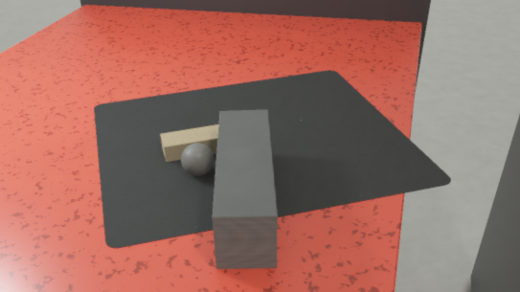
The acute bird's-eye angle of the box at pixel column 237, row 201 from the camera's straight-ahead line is 1 degree.
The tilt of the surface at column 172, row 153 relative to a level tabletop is 90 degrees.
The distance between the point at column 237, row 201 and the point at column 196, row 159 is 6.0 inches.
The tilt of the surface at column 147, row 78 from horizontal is 0 degrees.
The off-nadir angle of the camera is 59 degrees.
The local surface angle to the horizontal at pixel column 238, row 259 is 90 degrees.
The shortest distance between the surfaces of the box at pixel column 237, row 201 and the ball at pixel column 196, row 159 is 0.3 inches.
